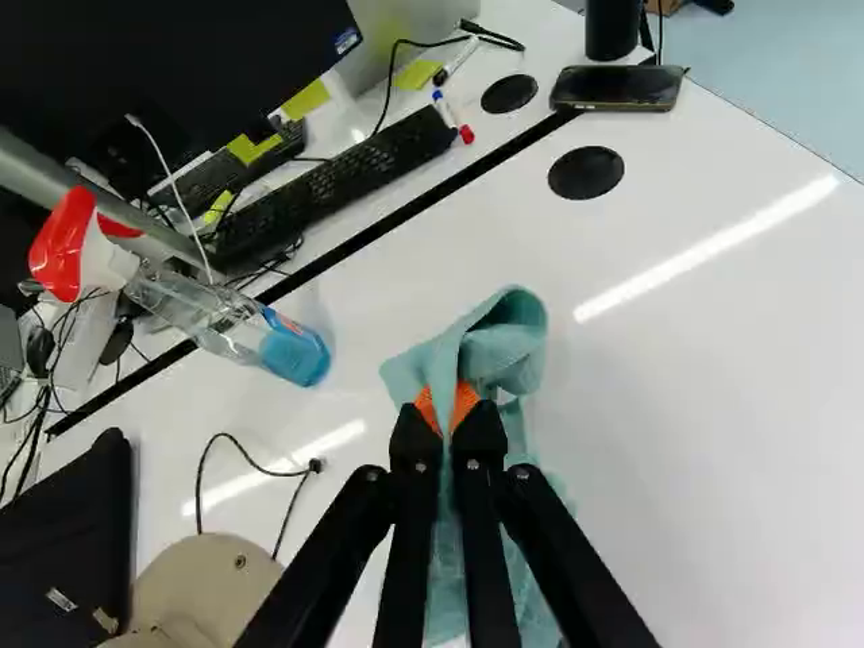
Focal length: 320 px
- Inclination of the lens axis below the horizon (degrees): 57°
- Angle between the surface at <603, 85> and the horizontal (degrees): 2°
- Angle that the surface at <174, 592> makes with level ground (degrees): 7°
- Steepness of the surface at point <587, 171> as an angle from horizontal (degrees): 1°
